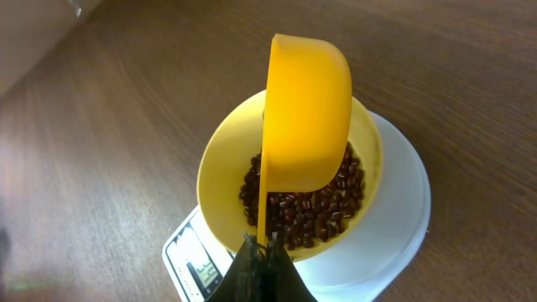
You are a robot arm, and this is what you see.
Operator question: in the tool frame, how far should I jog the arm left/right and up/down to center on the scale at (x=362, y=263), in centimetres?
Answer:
5.9 centimetres to the right; 6.1 centimetres down
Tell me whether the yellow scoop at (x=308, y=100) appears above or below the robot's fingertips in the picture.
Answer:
above
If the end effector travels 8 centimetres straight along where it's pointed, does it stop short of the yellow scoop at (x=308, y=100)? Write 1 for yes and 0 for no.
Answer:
0
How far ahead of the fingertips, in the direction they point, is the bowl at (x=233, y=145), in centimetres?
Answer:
approximately 11.9 centimetres
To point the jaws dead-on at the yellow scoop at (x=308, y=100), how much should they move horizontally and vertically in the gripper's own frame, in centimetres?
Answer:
1.7 centimetres to the right; 4.4 centimetres up
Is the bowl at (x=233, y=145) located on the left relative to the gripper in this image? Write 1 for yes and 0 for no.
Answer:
1
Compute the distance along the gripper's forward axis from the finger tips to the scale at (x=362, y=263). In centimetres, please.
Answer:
approximately 5.1 centimetres
